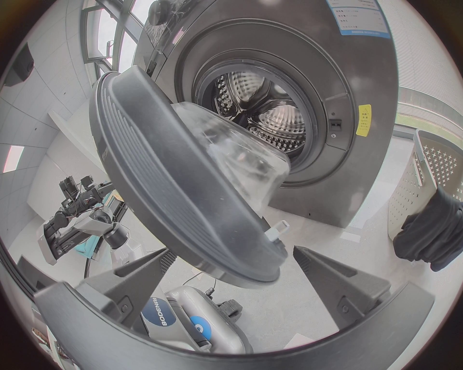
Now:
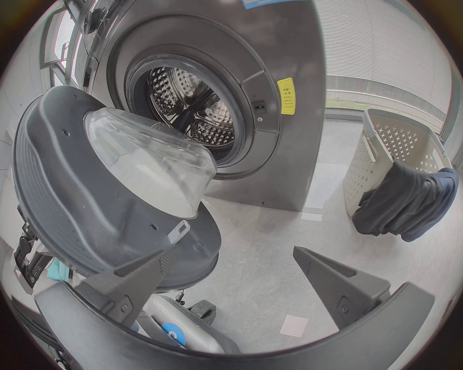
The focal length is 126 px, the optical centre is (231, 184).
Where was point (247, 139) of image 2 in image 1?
[314, 152]
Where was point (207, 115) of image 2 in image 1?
[260, 121]
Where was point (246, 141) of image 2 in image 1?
[313, 153]
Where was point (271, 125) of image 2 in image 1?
[342, 142]
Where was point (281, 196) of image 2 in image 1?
[331, 210]
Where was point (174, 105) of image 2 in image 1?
[229, 108]
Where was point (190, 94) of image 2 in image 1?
[246, 99]
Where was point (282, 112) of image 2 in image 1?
[357, 133]
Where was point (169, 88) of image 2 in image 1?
[226, 91]
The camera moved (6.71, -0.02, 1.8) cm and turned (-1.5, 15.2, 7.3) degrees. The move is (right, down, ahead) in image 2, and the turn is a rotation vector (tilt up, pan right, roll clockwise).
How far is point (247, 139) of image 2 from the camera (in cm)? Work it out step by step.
Same point in image 1: (314, 152)
Lens distortion: too large to triangulate
Estimated depth ≈ 24.8 cm
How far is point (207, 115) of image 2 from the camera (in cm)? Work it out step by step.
Same point in image 1: (260, 121)
Lens distortion: too large to triangulate
Estimated depth ≈ 56.3 cm
